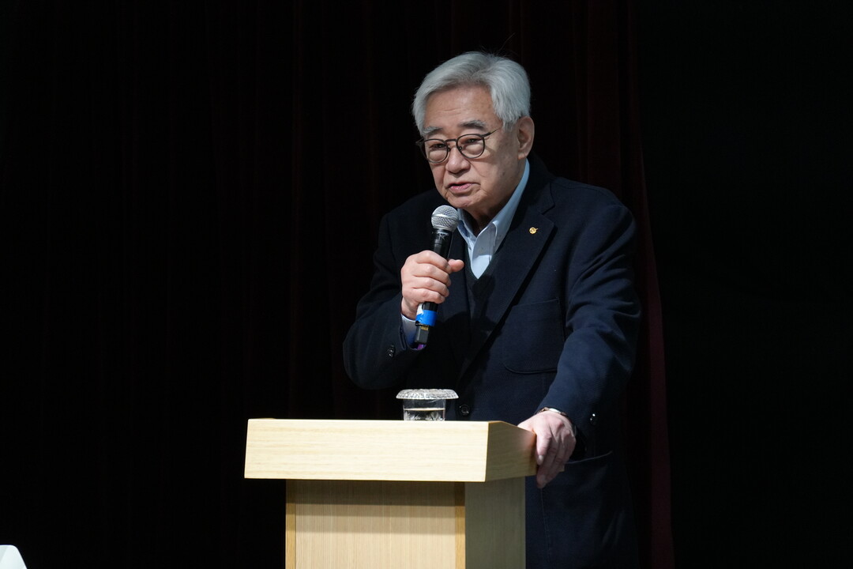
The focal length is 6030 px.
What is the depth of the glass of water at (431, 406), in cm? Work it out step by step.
Opposite edges: (396, 397), (458, 397)
Real size: about 10.4 cm
Size in the image = 458 - 396 = 62 px
Depth = focal length * real size / size in the image = 6030 * 10.4 / 62 = 1011.5 cm
